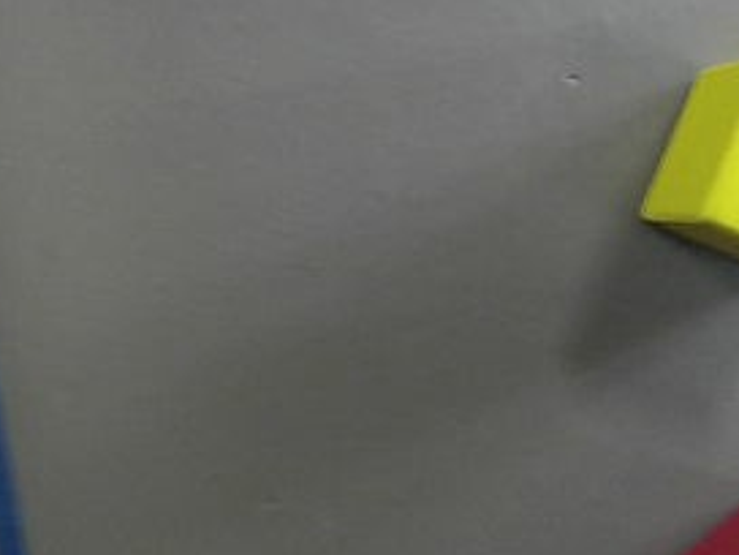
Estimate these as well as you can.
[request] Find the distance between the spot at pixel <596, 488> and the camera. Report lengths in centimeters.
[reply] 39.0 centimeters
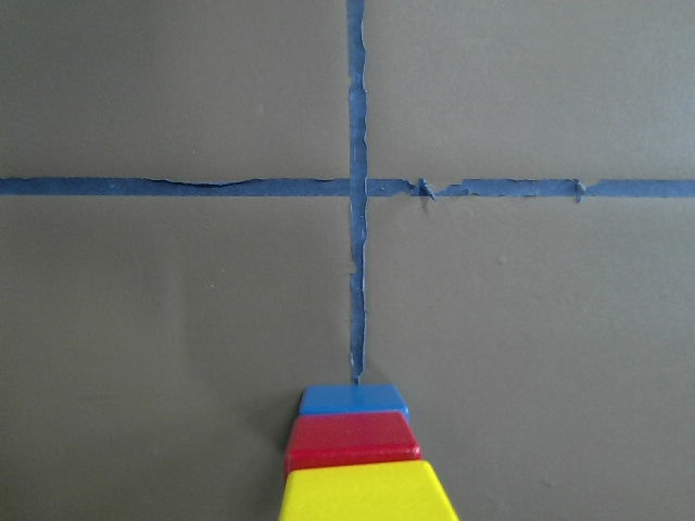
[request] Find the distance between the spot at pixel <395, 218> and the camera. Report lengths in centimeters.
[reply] 31.3 centimeters
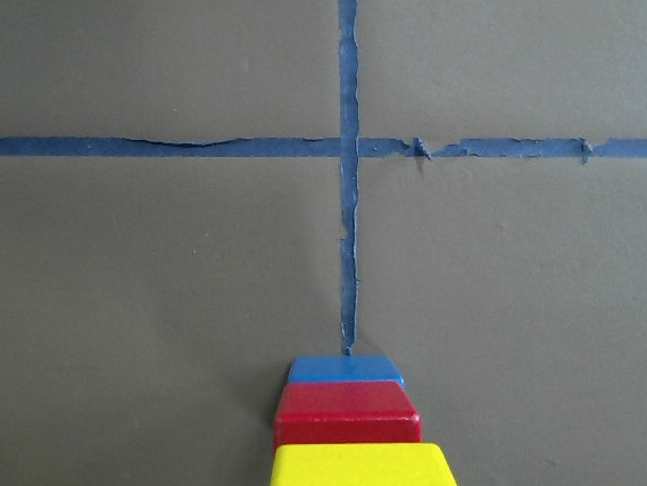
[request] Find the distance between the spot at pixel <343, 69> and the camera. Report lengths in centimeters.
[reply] 27.8 centimeters
